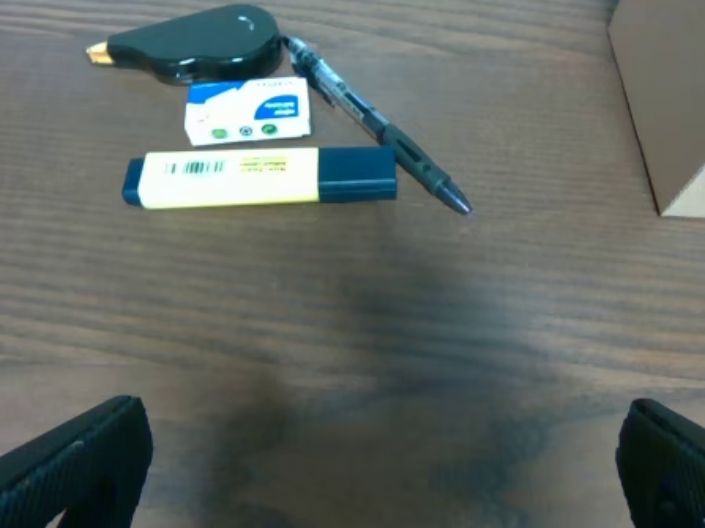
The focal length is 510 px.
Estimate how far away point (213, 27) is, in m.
0.259
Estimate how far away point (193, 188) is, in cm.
21.4
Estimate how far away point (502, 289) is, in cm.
20.8
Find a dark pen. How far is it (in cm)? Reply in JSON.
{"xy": [311, 68], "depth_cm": 26.0}
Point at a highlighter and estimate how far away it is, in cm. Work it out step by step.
Pixel: (216, 178)
Edge pixels: (124, 182), (394, 171)
Size in pixels = √((394 − 124)² + (182 − 171)²) = 270 px
Physical size ≈ 11.4 cm
Distance from the camera = focal length × physical size / size in pixels = 510 × 11.4 / 270 = 21.5 cm
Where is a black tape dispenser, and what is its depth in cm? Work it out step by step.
Pixel: (216, 44)
Edge pixels: (87, 54), (280, 38)
Size in pixels = √((280 − 87)² + (54 − 38)²) = 194 px
Physical size ≈ 10.1 cm
Distance from the camera = focal length × physical size / size in pixels = 510 × 10.1 / 194 = 26.6 cm
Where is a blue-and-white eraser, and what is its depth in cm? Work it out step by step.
Pixel: (242, 111)
Edge pixels: (187, 115), (308, 105)
Size in pixels = √((308 − 187)² + (115 − 105)²) = 121 px
Physical size ≈ 5.5 cm
Distance from the camera = focal length × physical size / size in pixels = 510 × 5.5 / 121 = 23.2 cm
